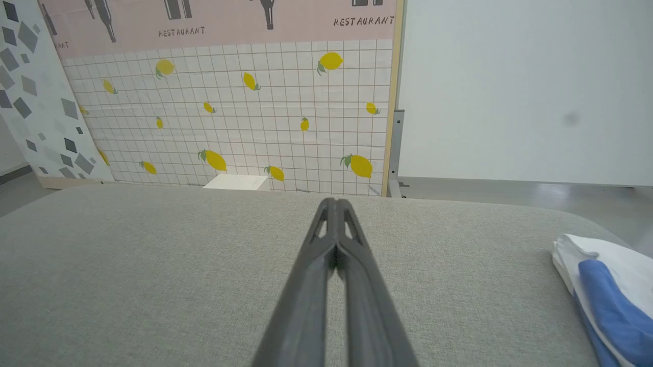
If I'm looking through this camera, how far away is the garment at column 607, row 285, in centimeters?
20.6 centimeters
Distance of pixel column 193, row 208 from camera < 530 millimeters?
yes
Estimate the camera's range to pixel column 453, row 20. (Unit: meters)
0.826 meters
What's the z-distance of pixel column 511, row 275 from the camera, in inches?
10.6 inches
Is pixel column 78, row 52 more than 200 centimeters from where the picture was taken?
no
